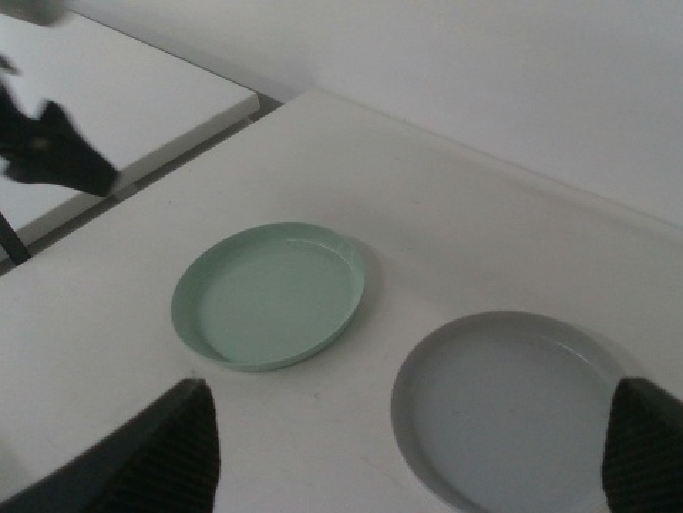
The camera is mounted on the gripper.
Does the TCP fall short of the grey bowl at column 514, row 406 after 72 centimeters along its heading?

No.

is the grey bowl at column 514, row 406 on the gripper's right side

Yes.

